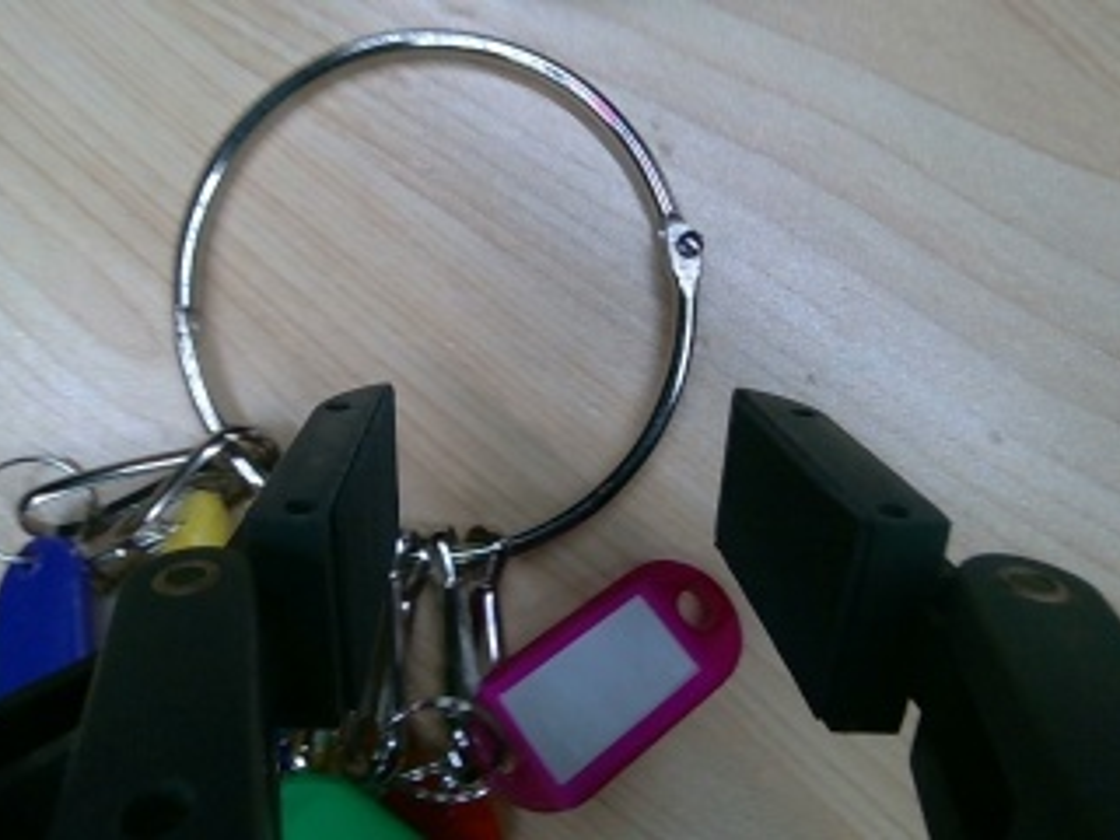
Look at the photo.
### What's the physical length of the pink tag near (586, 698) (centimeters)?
4.6

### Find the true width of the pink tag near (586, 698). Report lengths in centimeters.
2.1

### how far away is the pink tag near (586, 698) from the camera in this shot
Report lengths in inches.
4.3

